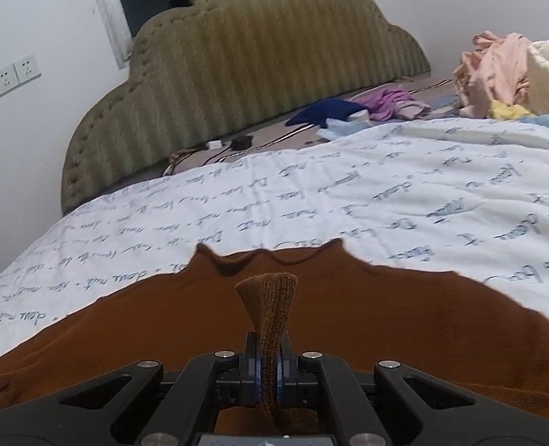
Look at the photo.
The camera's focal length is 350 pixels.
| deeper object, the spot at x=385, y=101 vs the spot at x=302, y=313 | The spot at x=385, y=101 |
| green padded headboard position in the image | x=249, y=61 |
